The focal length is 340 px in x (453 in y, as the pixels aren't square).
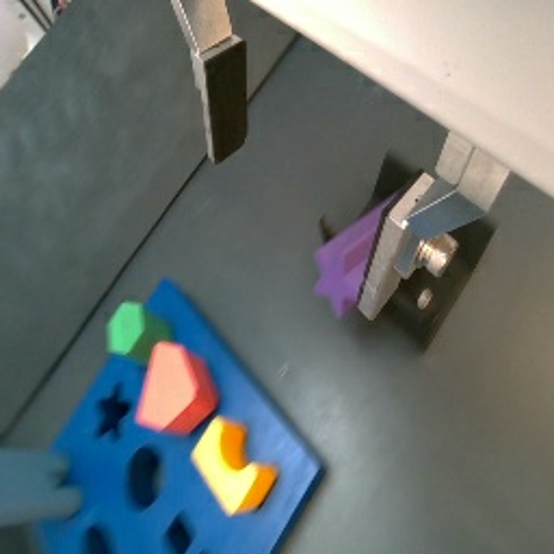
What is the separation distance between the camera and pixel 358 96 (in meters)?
0.441

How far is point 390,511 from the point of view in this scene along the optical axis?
0.298m

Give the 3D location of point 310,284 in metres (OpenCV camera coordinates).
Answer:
(0.045, 0.004, 0.384)

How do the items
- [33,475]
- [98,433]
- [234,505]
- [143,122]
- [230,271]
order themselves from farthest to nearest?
1. [143,122]
2. [230,271]
3. [98,433]
4. [33,475]
5. [234,505]

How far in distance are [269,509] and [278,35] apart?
1.510ft

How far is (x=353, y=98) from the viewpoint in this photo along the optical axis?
442 mm

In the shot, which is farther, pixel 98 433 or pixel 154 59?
pixel 154 59

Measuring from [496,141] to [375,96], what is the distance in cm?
41.4

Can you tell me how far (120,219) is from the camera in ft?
1.504

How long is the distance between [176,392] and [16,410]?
0.317 meters

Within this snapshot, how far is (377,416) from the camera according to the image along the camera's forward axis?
32.4cm

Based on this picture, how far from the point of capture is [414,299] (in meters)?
0.337

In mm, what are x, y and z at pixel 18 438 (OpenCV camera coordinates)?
(-334, 158, 444)

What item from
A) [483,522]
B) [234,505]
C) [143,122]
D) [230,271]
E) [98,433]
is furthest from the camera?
[143,122]

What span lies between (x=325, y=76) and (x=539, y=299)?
1.063ft

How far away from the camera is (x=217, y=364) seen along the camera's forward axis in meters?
0.335

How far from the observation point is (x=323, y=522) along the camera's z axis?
311 mm

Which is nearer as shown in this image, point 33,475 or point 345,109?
point 33,475

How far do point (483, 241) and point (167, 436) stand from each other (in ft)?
1.088

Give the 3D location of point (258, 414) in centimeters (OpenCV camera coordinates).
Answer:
(-1.1, 9.2, 30.8)

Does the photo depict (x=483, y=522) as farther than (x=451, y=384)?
No

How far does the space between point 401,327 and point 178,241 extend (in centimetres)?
29.4

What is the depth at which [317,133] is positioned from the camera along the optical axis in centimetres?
44.4
